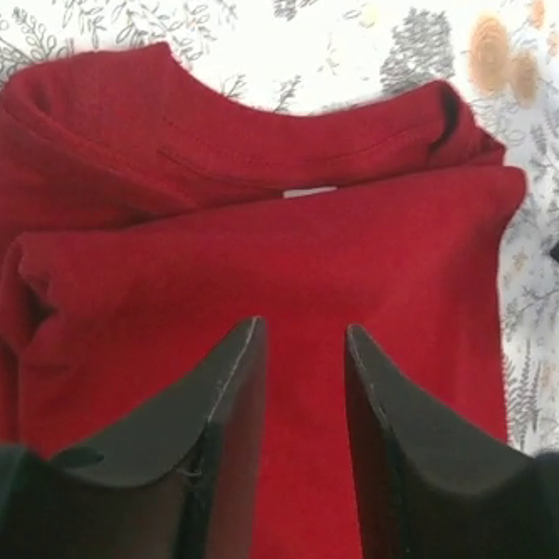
Measured against the claw, the red cloth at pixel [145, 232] lies left.
The distance from the camera to the red cloth is 7 inches.
